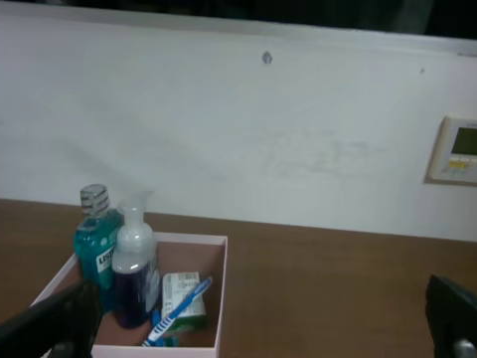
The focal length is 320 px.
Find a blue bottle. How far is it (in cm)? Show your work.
Pixel: (97, 228)
Edge pixels: (74, 245), (112, 249)
Apparent span = √((112 − 74)² + (249 − 245)²) = 38 px
Real span ≈ 4.4 cm
Depth = focal length × real span / apparent span = 320 × 4.4 / 38 = 37.1 cm
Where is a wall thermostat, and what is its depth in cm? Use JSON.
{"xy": [471, 147], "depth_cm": 60.8}
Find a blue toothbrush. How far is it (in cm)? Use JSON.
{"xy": [197, 291], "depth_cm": 43.7}
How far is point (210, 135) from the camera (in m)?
0.635
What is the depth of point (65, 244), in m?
0.569
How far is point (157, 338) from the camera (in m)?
0.379
